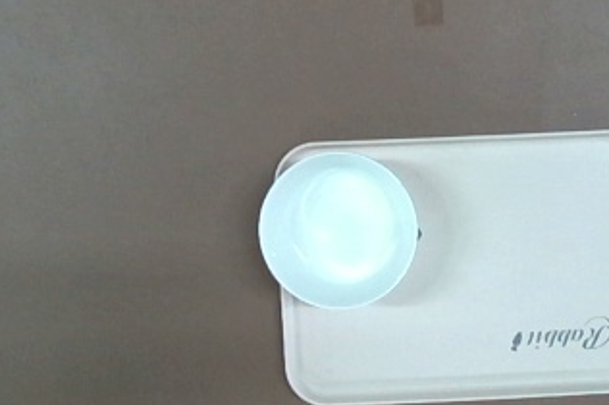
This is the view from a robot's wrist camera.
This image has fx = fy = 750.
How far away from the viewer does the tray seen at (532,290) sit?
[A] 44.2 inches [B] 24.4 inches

[B] 24.4 inches

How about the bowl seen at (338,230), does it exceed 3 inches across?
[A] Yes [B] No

[A] Yes

